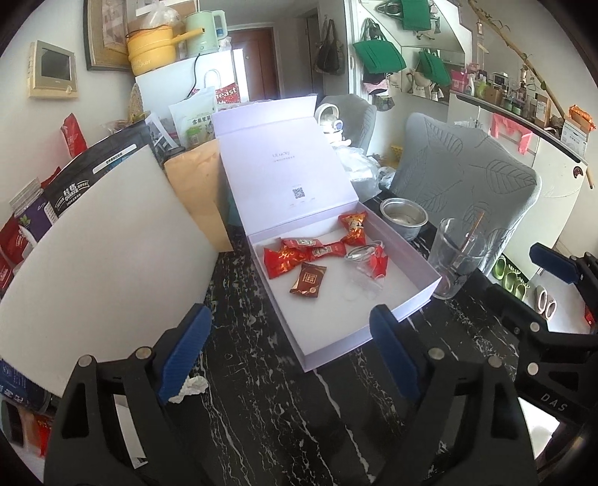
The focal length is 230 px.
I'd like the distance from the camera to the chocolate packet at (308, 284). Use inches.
In this image, the depth of the chocolate packet at (308, 284) is roughly 13.7 in.
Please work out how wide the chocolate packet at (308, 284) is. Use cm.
Side to side, the width of the chocolate packet at (308, 284) is about 3.6 cm.
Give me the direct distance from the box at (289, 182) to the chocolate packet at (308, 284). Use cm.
The direct distance between the box at (289, 182) and the chocolate packet at (308, 284) works out to 18.5 cm.
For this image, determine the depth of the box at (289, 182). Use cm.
The camera is separated from the box at (289, 182) by 41.0 cm.
